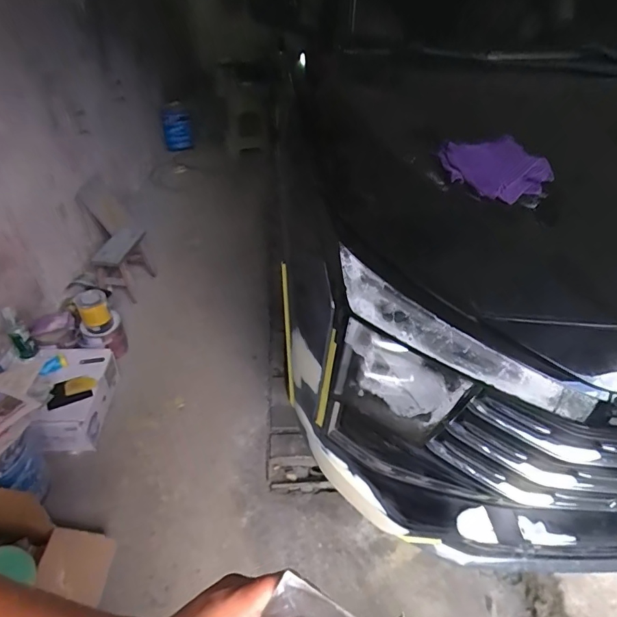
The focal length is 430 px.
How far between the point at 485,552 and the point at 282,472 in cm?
73.2

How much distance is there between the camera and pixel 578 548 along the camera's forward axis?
0.933 metres

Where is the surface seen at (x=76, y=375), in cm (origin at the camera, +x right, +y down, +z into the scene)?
(-81.9, 23.7, 152.5)

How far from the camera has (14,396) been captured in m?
1.220

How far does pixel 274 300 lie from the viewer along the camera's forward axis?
2.045 m

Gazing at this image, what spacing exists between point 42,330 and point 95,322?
7.98 inches

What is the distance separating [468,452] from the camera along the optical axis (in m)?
0.824

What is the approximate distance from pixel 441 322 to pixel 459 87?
626mm

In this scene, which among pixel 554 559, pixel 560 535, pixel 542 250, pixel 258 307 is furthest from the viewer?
pixel 258 307

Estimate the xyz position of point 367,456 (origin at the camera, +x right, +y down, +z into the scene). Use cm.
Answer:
(13.8, 34.8, 101.4)

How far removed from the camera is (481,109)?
3.152ft

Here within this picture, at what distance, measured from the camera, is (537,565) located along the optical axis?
3.254 ft

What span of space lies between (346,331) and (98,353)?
1.155 meters

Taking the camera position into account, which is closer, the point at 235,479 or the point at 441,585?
the point at 441,585

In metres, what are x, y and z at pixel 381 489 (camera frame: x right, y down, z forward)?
(0.169, 0.417, 0.993)

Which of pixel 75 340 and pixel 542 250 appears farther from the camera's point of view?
pixel 75 340

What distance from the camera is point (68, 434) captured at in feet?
4.502

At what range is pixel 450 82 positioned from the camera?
102.2cm

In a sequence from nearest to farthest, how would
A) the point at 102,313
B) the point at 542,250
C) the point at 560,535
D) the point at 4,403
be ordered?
the point at 542,250 → the point at 560,535 → the point at 4,403 → the point at 102,313

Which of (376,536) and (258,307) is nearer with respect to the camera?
(376,536)

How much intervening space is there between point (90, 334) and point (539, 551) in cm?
159.7

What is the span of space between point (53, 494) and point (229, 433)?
0.646 m

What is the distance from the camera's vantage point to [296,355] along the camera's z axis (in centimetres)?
109.9
